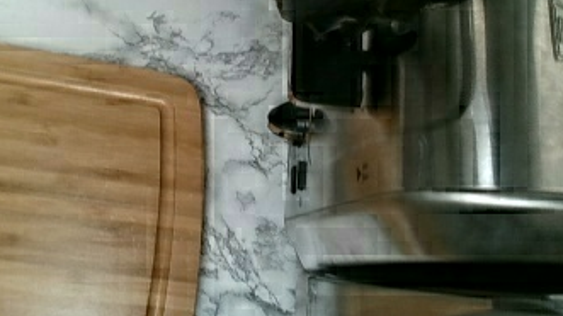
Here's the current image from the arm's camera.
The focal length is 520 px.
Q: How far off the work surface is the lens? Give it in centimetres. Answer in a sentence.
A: It's 33.0 cm up.
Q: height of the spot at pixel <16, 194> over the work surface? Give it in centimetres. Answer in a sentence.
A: Its height is 1.9 cm.
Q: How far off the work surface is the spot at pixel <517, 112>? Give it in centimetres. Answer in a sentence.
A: Its height is 18.5 cm.
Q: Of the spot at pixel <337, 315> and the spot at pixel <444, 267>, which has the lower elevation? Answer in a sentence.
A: The spot at pixel <337, 315> is lower.
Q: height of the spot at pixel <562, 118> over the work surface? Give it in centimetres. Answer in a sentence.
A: It's 18.7 cm up.
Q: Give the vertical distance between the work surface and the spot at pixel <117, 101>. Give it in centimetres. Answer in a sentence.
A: Its height is 1.8 cm.
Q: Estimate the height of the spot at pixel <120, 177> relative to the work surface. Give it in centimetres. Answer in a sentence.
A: It's 1.8 cm up.
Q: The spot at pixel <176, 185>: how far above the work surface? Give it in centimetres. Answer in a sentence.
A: Its height is 1.7 cm.
